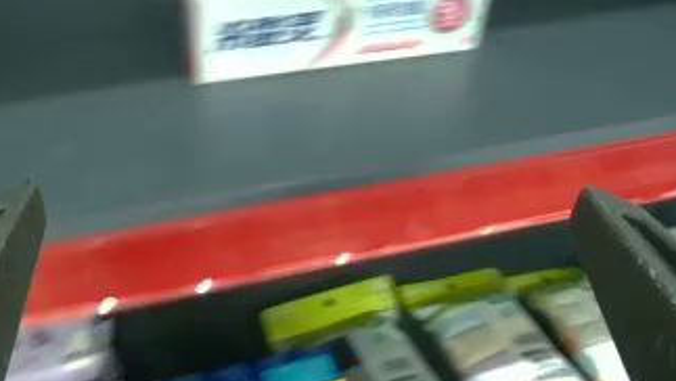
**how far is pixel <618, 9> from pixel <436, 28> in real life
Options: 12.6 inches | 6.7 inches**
6.7 inches

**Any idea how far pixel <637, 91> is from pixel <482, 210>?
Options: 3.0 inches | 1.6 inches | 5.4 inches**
5.4 inches

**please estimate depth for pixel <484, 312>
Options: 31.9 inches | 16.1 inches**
31.9 inches

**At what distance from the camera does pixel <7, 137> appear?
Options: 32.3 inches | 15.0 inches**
15.0 inches

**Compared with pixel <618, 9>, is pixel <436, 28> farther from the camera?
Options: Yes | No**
No

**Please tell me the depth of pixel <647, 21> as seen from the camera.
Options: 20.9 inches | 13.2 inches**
20.9 inches

